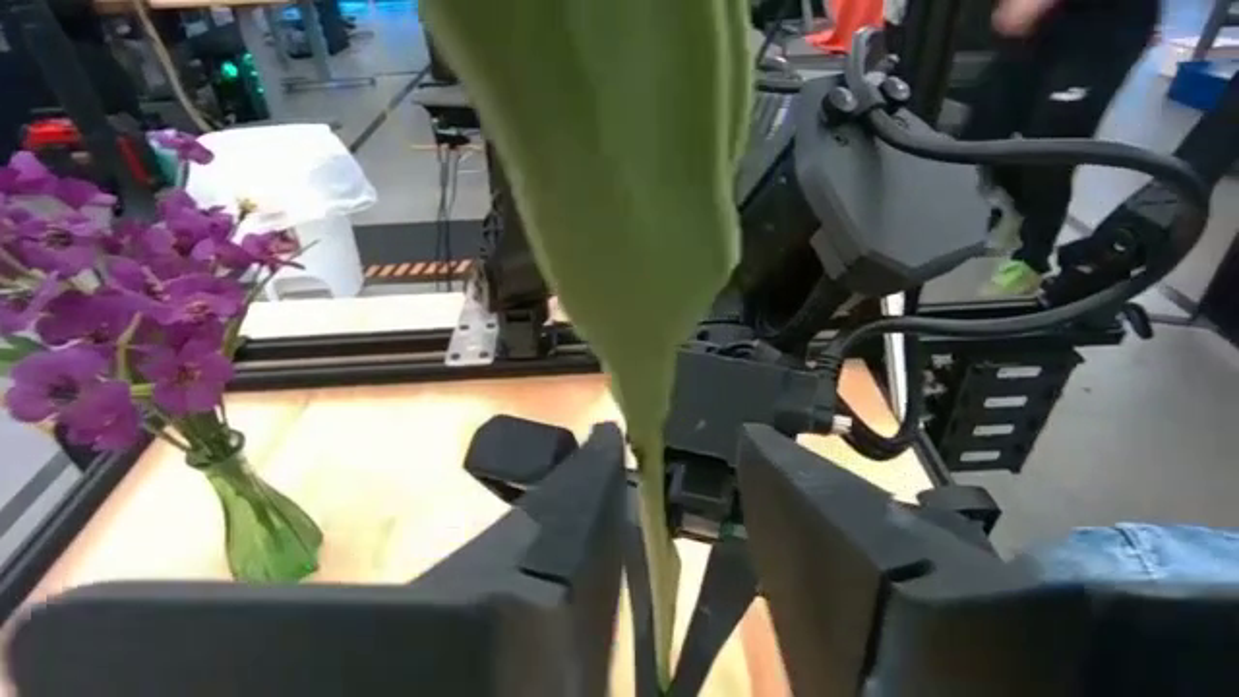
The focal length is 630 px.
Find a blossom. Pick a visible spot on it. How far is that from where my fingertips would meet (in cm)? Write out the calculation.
Where the fingertips would meet: at (682, 464), depth ≈ 11.0 cm
Blossom: at (190, 368), depth ≈ 29.5 cm
Ahead = object depth - fingertip depth = 29.5 - 11.0 = 18.5 cm
Right of the fingertips ≈ -21.6 cm
Down from the fingertips ≈ -1.3 cm
Distance = sqrt(ahead^2 + right^2 + down^2) = sqrt(18.5^2 + (-21.6)^2 + (-1.3)^2) = 28.5 cm
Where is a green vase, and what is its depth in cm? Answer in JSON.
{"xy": [273, 535], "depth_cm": 46.3}
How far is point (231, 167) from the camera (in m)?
2.067
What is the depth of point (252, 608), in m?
0.035
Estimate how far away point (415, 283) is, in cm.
239.8
